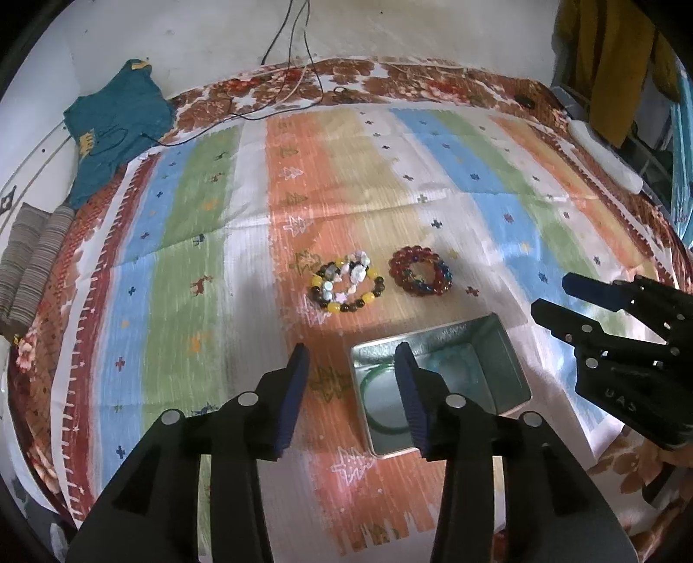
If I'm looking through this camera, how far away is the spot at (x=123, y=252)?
approximately 0.331 m

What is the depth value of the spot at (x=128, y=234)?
approximately 0.353 m

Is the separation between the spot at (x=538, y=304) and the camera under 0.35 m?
yes

